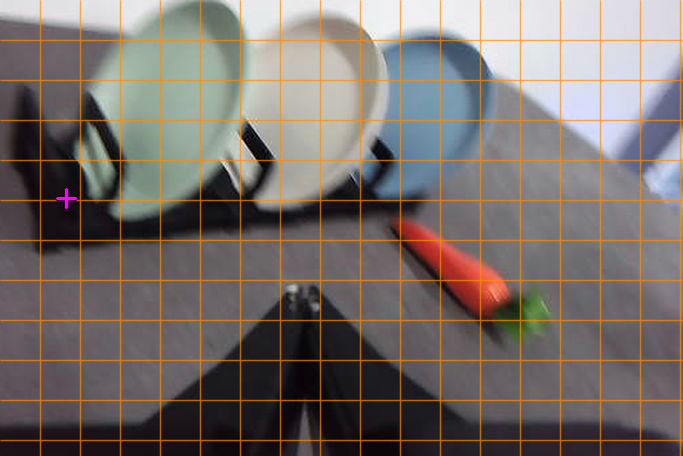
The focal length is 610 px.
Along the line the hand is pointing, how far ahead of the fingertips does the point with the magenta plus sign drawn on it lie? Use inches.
Close to 13.4 inches.
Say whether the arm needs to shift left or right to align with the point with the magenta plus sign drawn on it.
Left, as far as I can tell.
